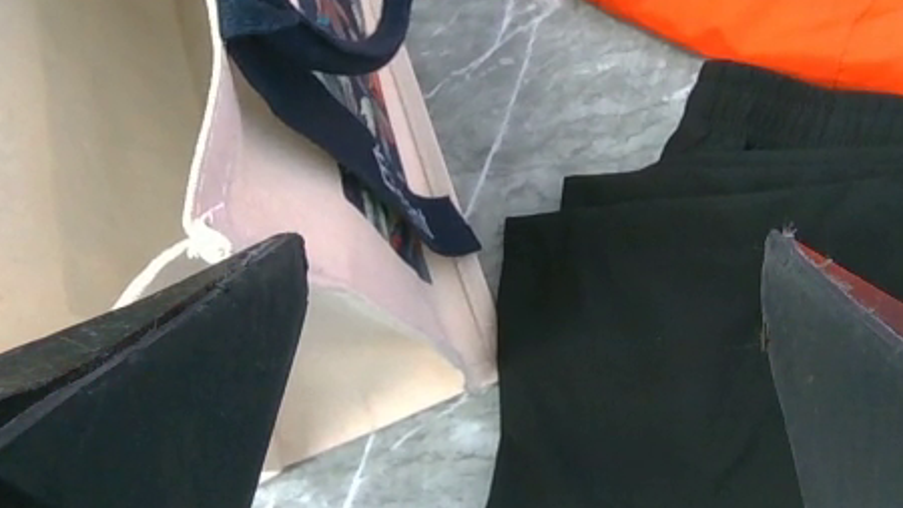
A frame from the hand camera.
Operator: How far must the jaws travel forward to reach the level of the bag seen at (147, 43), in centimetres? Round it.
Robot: 25 cm
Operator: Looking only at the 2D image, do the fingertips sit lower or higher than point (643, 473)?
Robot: higher
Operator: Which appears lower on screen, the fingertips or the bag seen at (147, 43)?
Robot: the fingertips
